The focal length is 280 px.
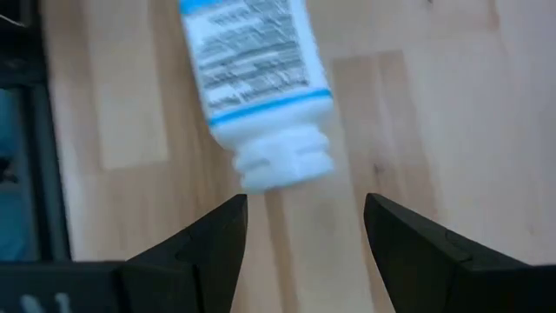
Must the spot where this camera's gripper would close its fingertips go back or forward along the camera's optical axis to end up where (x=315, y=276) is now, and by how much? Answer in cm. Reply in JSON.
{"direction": "forward", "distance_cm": 2.5}

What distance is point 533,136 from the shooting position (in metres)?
0.138

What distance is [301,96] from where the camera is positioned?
99 millimetres

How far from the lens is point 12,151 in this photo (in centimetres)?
13.9

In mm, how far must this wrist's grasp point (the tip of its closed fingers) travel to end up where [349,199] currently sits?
36

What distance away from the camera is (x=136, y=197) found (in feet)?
0.448

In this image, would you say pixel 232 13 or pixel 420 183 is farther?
pixel 420 183

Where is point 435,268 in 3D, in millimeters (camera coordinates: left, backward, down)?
(-36, -65, 25)

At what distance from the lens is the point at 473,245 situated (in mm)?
65

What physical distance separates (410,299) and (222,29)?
0.106m

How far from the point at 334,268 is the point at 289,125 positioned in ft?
0.251

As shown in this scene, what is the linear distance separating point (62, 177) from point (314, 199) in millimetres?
125

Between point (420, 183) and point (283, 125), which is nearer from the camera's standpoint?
point (283, 125)

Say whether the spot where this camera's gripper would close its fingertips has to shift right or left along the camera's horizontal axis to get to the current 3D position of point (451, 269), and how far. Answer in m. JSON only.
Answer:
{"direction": "right", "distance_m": 0.026}

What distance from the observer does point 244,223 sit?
96 mm

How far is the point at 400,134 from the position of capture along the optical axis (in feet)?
0.454

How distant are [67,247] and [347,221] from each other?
137mm

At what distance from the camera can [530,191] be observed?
13.7cm

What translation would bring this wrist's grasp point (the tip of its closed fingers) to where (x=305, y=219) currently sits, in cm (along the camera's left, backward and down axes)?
(-0.1, -2.7, 1.1)

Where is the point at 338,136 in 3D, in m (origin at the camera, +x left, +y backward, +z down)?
(-0.028, -0.138, -0.011)

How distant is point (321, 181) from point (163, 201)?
0.077 metres

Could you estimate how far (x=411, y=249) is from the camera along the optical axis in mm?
74

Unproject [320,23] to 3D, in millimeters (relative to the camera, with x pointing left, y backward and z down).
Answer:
(-20, -141, -69)

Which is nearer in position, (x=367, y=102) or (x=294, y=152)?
(x=294, y=152)

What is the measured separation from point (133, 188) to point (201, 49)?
77 millimetres
